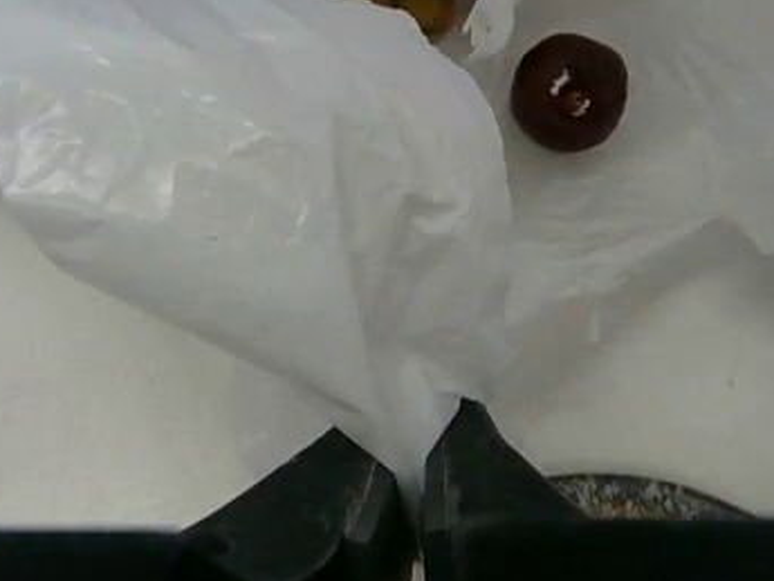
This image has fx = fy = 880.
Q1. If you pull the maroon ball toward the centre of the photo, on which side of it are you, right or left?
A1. Left.

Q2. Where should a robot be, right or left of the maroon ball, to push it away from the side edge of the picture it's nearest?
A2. Right.

